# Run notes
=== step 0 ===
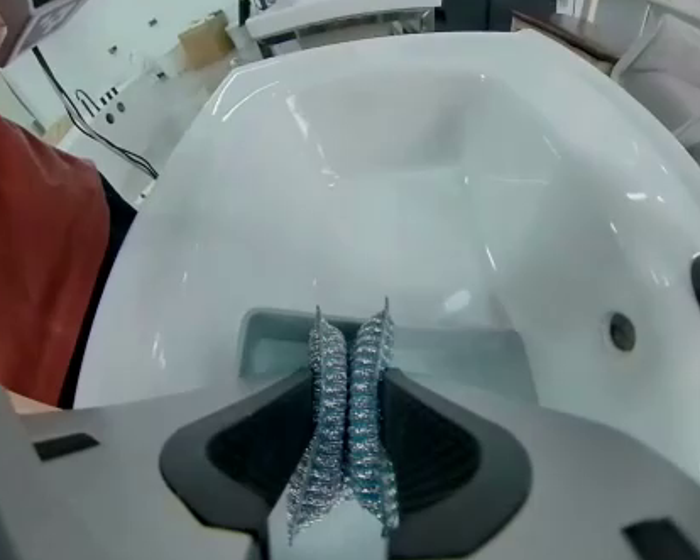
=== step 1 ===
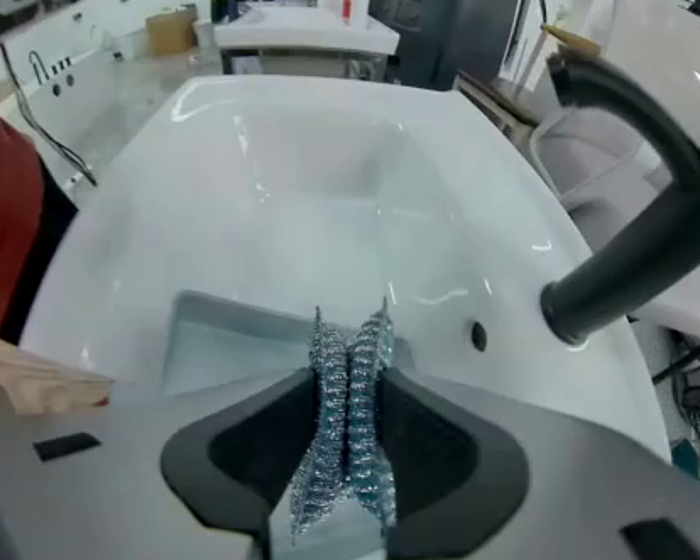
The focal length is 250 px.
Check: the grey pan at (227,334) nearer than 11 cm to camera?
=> No
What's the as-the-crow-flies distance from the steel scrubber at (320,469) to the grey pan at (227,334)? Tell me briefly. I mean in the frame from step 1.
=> Around 11.8 cm.
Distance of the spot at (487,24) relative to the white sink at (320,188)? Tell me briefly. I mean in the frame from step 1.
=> Approximately 99.0 cm.
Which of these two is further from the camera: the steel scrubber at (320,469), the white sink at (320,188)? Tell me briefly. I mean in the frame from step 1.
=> It would be the white sink.
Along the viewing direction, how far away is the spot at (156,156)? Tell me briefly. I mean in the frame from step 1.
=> About 17.8 cm from the camera.
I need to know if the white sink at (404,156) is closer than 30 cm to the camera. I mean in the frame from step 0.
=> Yes
